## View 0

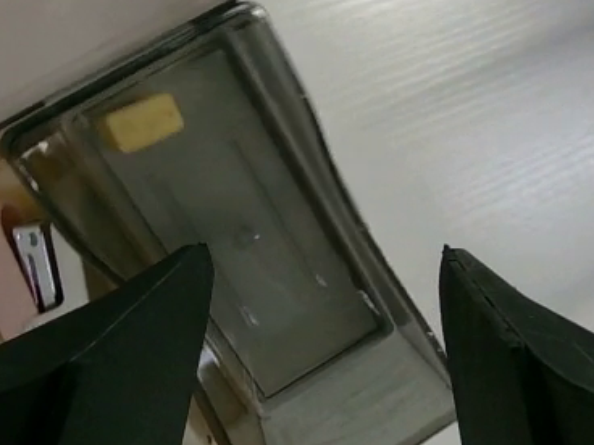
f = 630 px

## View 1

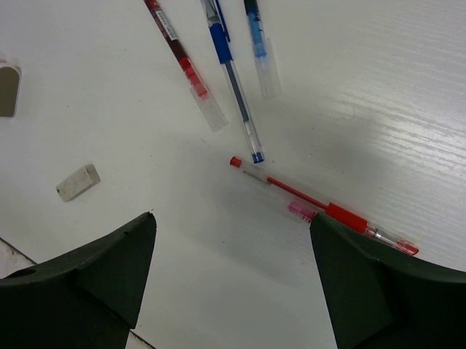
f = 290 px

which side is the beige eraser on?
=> left
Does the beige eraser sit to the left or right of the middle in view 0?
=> left
